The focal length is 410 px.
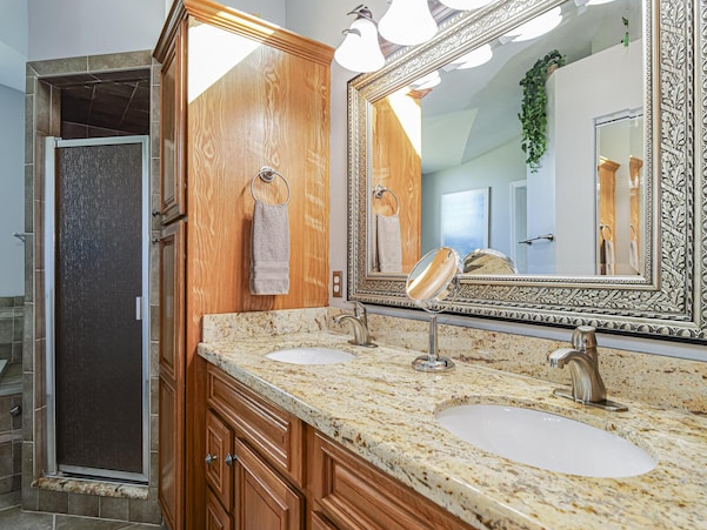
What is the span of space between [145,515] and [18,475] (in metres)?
0.79

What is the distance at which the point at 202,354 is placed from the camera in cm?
152

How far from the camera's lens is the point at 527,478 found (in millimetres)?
527

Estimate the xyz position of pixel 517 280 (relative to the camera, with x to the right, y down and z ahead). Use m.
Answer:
(0.44, 0.04, 1.11)

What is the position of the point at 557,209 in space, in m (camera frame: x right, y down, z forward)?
(0.52, -0.14, 1.06)

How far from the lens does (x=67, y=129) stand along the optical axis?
284 centimetres

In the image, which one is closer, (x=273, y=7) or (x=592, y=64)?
(x=592, y=64)

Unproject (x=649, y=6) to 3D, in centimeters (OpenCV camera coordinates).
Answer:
(60, -53, 84)

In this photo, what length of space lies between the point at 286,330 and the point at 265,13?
6.04 feet

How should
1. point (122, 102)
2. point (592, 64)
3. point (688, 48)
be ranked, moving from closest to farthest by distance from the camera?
point (688, 48) < point (592, 64) < point (122, 102)

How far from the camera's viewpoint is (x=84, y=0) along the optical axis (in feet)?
6.80

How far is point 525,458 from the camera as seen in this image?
79 centimetres

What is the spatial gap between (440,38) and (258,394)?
1.25 metres

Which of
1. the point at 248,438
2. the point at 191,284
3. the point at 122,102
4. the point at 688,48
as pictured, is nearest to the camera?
the point at 688,48

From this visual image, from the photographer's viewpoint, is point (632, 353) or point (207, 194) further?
point (207, 194)

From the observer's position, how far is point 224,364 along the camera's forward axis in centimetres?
132

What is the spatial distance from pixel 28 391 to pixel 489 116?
2441 mm

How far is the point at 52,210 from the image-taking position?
6.96ft

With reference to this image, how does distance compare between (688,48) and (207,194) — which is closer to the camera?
(688,48)

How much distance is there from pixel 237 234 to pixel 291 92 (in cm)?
69

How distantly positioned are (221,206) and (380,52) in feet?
2.80

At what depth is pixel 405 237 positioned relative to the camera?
60.4 inches

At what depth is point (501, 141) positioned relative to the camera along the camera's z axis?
1198 mm
